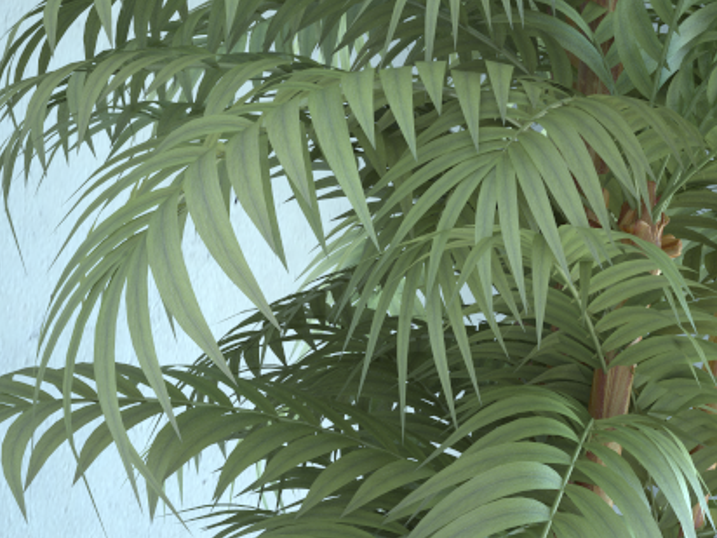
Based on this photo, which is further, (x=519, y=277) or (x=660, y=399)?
(x=660, y=399)

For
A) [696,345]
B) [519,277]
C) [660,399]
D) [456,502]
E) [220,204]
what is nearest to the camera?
[220,204]

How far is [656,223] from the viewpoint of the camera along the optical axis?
982 millimetres

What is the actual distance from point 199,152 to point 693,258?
0.49 meters

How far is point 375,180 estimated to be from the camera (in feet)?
3.45

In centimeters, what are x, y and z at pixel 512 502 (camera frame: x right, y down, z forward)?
(8, 12, 81)

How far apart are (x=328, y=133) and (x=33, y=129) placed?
38 cm

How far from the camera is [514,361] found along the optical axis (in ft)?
3.40

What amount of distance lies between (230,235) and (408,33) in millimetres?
401

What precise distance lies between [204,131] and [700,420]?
0.43 m

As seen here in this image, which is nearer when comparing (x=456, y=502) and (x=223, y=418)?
(x=456, y=502)

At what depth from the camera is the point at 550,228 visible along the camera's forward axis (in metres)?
0.75

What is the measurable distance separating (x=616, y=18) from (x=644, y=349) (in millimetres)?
206

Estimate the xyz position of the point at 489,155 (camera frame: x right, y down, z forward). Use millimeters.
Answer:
(66, -58, 784)

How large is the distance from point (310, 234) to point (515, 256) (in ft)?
4.85

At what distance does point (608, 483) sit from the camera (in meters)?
0.83

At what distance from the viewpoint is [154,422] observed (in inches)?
82.6

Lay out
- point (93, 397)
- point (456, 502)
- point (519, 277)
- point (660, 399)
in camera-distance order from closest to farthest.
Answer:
point (519, 277)
point (456, 502)
point (93, 397)
point (660, 399)

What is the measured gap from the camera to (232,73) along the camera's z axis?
0.91 m

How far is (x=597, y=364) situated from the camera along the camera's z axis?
100 cm

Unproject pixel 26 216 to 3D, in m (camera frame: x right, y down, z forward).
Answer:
(-0.42, -0.07, 1.94)

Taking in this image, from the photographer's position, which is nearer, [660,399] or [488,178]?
[488,178]

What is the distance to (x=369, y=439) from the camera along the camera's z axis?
3.92 ft
